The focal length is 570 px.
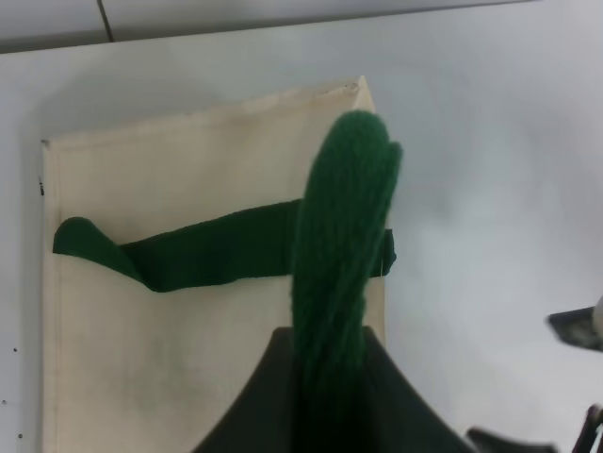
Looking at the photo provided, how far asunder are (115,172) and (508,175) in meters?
0.316

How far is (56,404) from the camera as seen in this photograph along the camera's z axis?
0.417m

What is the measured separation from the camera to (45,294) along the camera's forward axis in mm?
427

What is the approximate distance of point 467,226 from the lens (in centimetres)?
46.6

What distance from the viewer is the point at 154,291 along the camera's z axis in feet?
1.404

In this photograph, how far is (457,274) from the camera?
0.458m

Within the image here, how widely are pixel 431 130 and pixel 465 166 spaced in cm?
4.1

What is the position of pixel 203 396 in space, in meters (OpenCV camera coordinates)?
(-0.072, 0.127, 0.423)

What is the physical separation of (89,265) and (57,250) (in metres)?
0.025

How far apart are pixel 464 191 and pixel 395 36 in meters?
0.143

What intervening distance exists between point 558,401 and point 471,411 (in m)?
0.070

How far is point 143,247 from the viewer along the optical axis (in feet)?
1.385

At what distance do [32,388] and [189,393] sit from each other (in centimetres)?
11.2

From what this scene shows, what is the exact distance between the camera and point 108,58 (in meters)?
0.458

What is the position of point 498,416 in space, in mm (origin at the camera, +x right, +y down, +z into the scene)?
(150, 146, 438)

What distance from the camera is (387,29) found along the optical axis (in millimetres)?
487

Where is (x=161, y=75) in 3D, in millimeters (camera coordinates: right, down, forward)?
(-111, -118, 460)

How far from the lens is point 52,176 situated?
439 mm
